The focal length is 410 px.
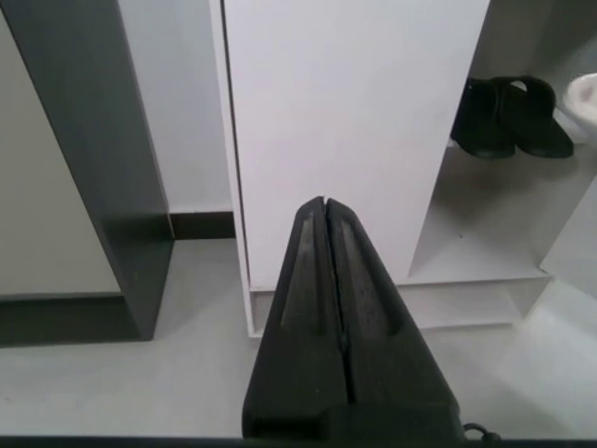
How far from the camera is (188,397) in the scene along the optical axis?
596 millimetres

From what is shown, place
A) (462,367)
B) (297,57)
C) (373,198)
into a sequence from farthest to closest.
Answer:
(462,367), (373,198), (297,57)

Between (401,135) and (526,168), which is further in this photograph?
(526,168)

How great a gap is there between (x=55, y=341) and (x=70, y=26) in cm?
47.3

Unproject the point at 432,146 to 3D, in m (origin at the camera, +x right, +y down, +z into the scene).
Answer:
(0.148, -0.086, 0.452)

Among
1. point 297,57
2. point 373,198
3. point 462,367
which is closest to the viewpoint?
point 297,57

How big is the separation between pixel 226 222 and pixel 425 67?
1.744ft

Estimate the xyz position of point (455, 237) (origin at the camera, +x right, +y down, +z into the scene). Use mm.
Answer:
(257, 22, 668)

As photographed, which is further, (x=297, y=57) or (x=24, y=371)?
(x=24, y=371)

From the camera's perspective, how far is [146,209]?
26.23 inches

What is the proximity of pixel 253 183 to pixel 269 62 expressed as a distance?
0.138 m

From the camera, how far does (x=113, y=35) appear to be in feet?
1.807

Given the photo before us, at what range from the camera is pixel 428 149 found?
455mm

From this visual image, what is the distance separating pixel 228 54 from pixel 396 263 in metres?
0.354

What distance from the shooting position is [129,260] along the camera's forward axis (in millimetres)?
586

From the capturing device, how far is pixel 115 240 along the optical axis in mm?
533

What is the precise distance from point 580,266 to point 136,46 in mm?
717

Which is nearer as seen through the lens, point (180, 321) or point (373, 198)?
point (373, 198)

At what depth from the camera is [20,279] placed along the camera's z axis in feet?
1.767

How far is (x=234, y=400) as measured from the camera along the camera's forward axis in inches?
23.38

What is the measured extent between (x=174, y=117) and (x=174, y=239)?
0.265 m

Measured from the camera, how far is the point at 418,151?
1.494 ft

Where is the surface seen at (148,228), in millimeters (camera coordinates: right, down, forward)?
(-251, 7, 677)
